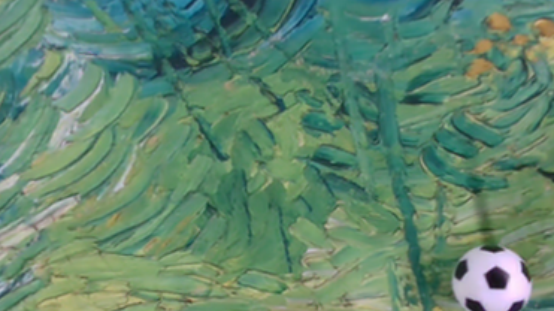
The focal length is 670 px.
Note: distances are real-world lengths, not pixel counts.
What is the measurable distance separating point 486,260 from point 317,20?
0.142m

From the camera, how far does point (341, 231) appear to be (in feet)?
1.106

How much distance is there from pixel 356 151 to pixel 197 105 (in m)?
0.082

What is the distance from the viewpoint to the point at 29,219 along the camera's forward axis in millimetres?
332

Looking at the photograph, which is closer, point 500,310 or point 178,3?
point 500,310

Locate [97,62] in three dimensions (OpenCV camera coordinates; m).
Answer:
(-0.088, -0.046, 0.335)

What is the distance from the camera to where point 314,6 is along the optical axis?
13.36 inches

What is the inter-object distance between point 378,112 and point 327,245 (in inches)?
2.81

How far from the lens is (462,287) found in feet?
1.031

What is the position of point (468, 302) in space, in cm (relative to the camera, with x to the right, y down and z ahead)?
(9.0, 6.9, 31.3)

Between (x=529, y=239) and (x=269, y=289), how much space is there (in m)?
0.134

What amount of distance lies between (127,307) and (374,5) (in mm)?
194

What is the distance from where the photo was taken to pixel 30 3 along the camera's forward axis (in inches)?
13.17

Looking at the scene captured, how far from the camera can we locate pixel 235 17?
338mm

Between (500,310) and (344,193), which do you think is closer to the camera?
(500,310)

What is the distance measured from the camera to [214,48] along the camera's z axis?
13.27 inches

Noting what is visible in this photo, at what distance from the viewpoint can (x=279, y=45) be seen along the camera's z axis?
1.110ft

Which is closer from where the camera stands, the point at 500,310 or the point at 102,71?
the point at 500,310

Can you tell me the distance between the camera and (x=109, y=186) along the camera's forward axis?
1.094 ft

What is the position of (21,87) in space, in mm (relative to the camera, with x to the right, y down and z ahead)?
(-125, -33, 333)

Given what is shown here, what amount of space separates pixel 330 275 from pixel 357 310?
0.87 inches
